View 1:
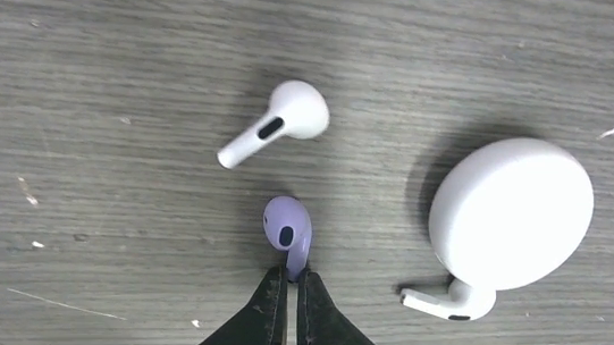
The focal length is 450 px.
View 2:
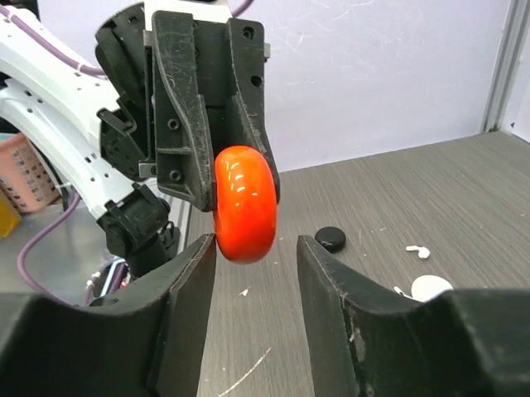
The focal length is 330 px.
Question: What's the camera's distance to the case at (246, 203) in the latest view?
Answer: The camera sees the case at (246, 203) in the latest view at a depth of 118 millimeters.

